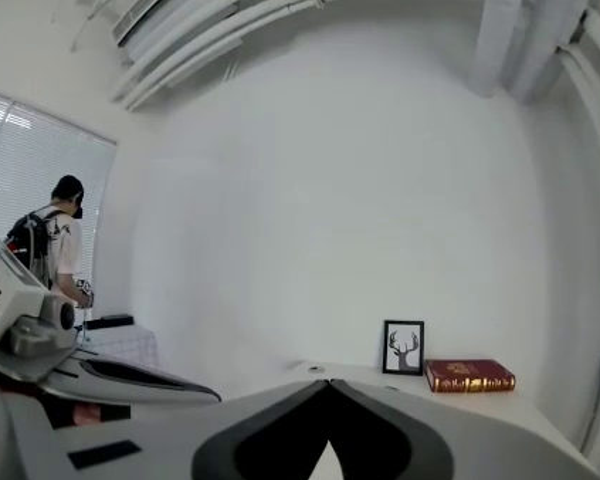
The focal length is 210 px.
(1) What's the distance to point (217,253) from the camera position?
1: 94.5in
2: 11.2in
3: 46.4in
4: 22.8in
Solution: 3
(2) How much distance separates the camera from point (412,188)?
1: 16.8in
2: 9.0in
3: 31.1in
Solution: 3
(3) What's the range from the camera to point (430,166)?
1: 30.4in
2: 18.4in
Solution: 1
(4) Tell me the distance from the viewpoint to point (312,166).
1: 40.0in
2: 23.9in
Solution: 1
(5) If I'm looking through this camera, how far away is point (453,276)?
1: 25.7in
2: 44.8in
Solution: 1
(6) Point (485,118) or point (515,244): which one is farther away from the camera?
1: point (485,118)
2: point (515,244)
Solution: 1
